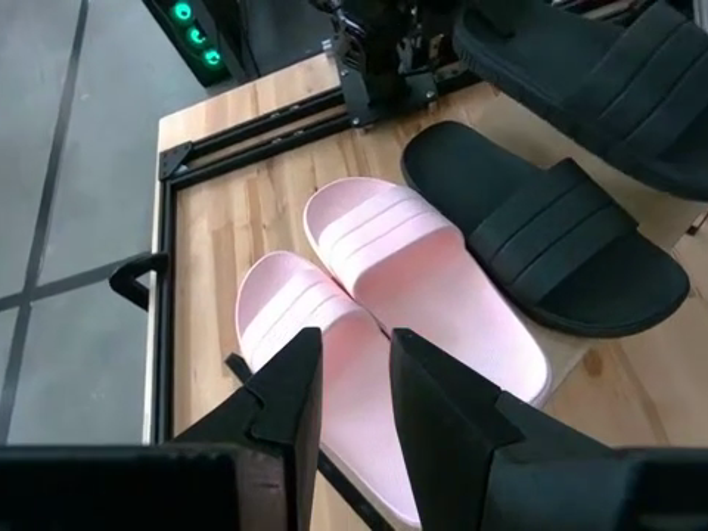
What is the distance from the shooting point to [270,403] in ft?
0.22

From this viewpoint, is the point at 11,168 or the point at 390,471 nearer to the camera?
the point at 390,471

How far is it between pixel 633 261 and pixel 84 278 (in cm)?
207.8

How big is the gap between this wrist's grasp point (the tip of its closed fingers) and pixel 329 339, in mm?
235

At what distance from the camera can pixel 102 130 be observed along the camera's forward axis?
7.825 feet

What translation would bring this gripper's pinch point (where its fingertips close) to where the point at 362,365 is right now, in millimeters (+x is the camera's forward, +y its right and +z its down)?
(250, 3, 55)

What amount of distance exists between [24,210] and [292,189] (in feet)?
7.31

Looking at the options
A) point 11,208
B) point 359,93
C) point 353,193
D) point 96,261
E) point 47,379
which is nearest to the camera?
point 353,193

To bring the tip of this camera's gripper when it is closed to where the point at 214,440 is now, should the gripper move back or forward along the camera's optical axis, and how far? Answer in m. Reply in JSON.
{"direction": "back", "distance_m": 0.051}

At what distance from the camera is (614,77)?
326 mm

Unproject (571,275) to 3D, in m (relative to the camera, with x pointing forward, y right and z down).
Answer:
(0.339, 0.149, 0.007)

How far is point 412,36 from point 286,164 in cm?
24.9

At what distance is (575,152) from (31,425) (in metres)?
1.98

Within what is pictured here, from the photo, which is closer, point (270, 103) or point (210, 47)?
point (270, 103)

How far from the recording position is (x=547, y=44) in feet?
1.18

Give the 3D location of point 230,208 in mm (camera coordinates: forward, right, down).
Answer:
(706, -185, -85)

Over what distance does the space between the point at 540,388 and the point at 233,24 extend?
7.079 feet

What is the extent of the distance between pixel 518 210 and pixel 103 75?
9.644 ft

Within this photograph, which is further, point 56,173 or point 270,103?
point 56,173

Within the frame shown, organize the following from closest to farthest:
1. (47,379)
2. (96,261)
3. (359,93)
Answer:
1. (359,93)
2. (47,379)
3. (96,261)

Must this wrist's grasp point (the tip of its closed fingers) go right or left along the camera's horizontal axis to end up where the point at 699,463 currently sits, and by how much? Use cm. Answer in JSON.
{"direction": "right", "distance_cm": 2.4}

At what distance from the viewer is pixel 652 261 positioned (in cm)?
33.6

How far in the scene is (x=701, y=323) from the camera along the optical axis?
47.2 cm

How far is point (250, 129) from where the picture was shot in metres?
0.74

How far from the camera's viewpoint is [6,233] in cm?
222.6

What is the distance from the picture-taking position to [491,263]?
1.141 feet

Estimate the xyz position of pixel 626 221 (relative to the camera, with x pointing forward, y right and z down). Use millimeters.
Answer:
(328, 180, -29)
